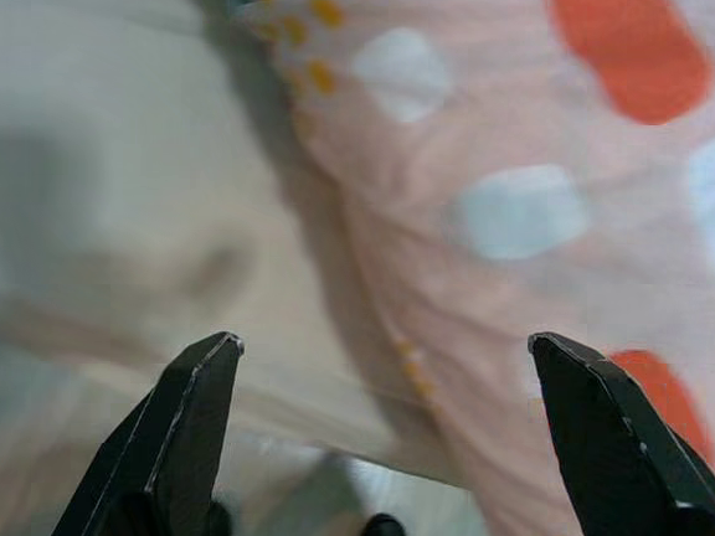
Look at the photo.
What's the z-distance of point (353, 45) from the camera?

roughly 21.5 centimeters

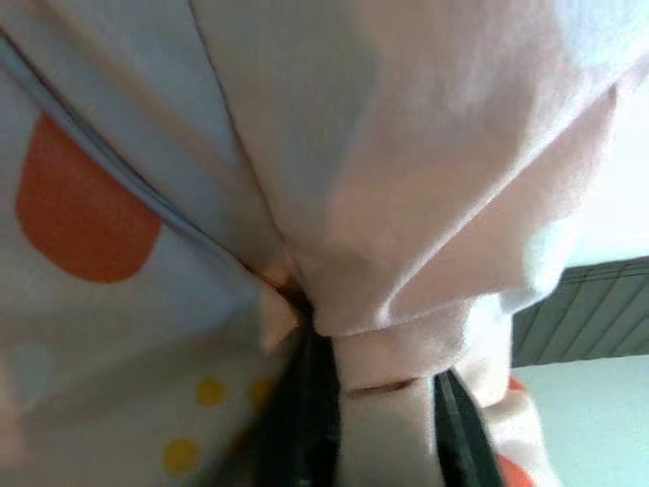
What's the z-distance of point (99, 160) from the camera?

roughly 6.7 centimeters

